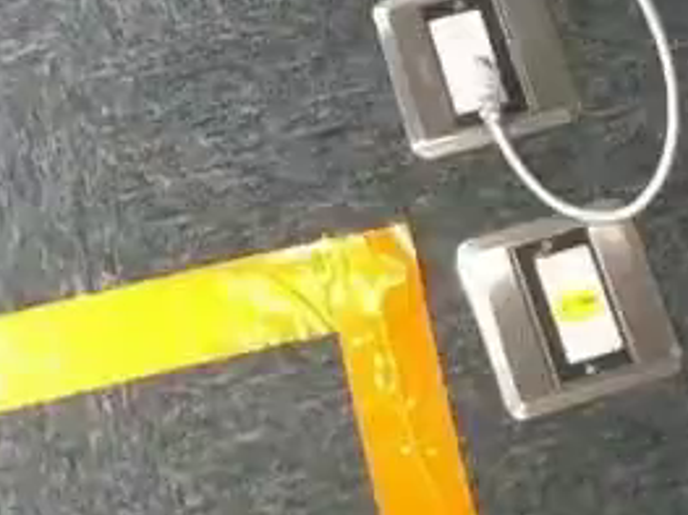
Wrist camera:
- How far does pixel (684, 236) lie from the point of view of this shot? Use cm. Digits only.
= 72.8
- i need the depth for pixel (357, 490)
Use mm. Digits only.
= 714
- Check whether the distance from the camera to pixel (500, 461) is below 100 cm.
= Yes.
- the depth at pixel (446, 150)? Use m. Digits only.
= 0.740
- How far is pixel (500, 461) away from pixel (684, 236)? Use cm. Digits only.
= 18.5
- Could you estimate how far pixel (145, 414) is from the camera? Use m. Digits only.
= 0.724
